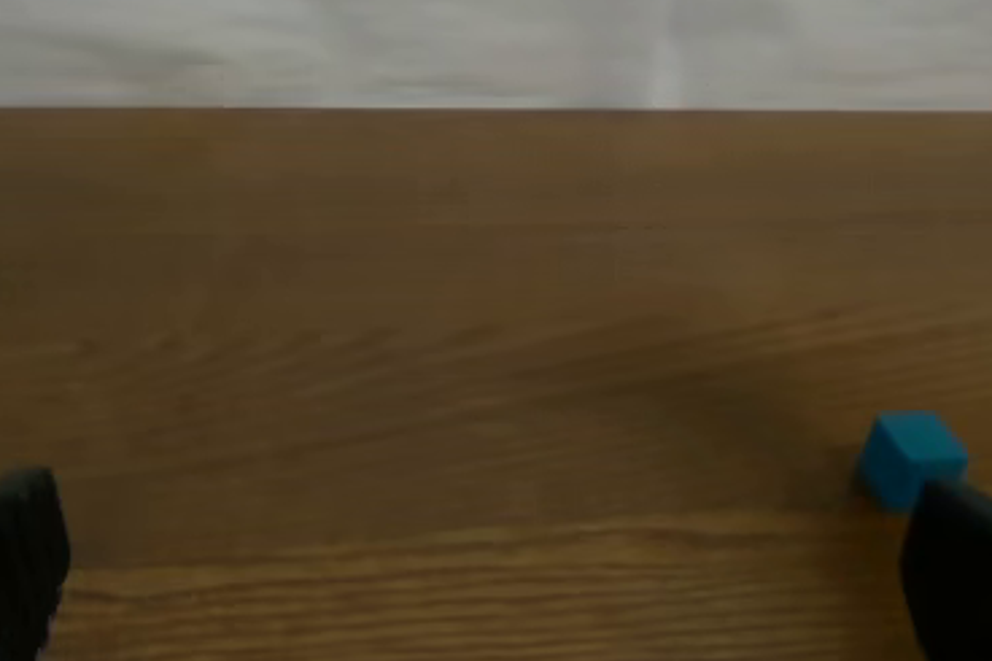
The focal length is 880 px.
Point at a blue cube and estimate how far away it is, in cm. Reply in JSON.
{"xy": [915, 451], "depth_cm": 33.3}
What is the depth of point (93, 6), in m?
0.59
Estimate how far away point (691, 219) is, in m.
0.53
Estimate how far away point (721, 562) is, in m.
0.31
